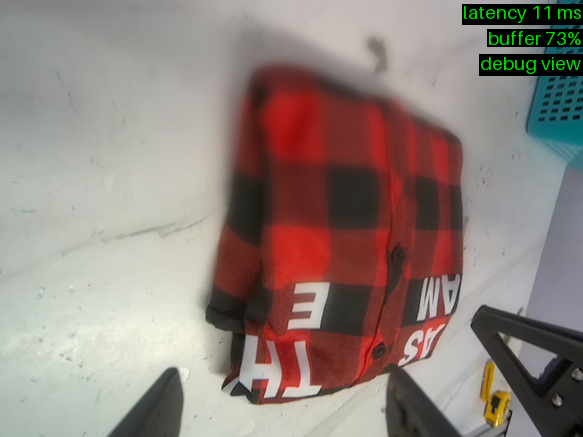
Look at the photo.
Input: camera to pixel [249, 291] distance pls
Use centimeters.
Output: 21.3 cm
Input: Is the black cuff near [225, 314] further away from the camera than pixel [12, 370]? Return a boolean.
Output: true
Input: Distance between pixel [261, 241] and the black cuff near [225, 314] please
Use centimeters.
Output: 5.9 cm
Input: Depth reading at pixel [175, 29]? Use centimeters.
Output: 17.2 cm
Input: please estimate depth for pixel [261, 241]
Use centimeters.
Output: 18.9 cm
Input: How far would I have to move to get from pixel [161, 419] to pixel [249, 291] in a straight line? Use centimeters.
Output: 13.4 cm
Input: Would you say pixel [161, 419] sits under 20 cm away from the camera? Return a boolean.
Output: true
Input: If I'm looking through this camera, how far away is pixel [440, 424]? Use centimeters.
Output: 7.2 cm
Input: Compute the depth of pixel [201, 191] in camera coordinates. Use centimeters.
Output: 20.0 cm
